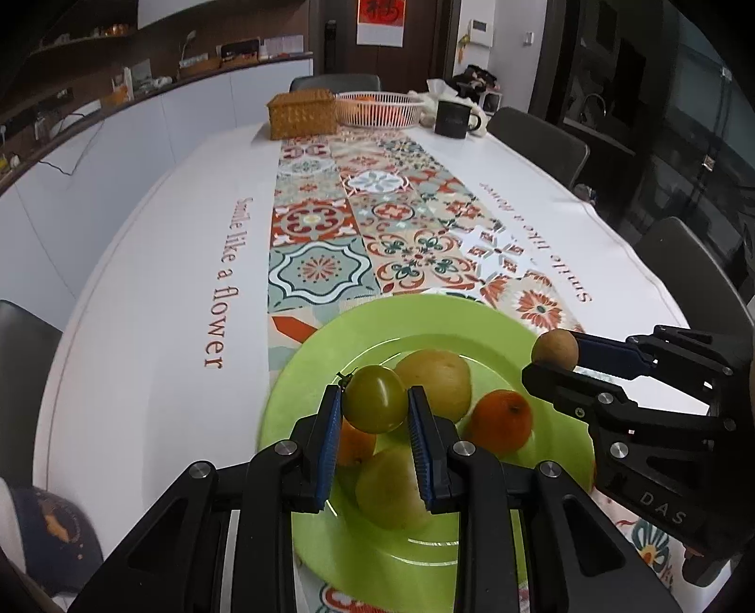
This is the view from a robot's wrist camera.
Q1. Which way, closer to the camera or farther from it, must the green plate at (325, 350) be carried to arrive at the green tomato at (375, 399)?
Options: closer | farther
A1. closer

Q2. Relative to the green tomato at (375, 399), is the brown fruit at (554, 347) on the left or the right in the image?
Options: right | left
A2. right

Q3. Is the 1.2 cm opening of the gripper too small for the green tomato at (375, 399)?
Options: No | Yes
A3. Yes

